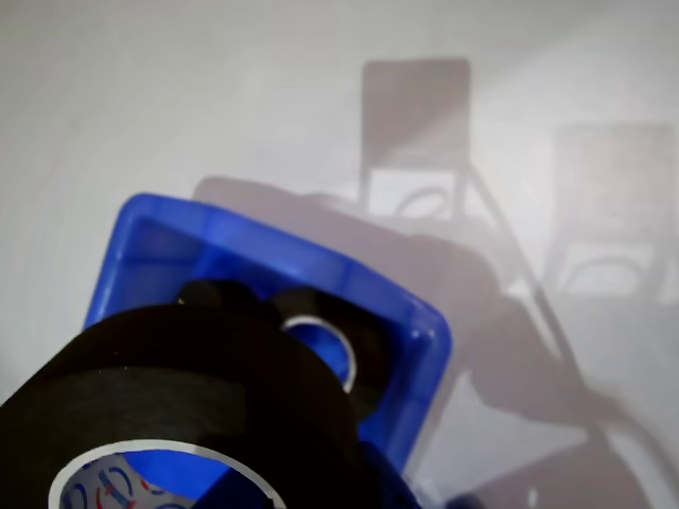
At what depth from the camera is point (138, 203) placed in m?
0.129

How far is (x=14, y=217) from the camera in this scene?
201mm

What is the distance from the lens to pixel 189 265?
0.157 m

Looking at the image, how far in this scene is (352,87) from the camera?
0.509ft

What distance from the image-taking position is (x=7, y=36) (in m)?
0.196

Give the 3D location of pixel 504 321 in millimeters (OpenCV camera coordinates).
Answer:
(67, 25, 148)

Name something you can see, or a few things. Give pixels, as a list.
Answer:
- blue bin [408, 355]
- blurred black tape roll [179, 392]

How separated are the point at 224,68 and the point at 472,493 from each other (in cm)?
21.5

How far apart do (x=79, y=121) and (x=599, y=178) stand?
238mm

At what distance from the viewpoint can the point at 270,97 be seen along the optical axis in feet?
0.535

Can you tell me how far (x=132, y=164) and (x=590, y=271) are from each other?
207mm

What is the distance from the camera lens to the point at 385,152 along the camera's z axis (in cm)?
15.4

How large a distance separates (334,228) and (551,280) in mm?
88

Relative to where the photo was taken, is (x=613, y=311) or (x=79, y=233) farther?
(x=79, y=233)

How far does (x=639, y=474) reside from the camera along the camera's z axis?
5.48 inches

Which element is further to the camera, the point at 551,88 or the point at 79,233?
the point at 79,233

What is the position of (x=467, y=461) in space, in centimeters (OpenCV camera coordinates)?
(5.5, 8.5, 15.5)
